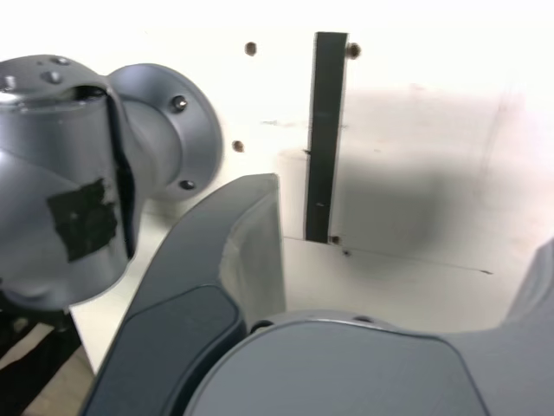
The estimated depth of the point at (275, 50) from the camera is 21.1 centimetres.
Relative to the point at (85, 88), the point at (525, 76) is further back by 2.9 centimetres.
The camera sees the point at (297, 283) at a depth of 29.7 centimetres.
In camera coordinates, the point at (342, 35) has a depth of 19.8 centimetres.
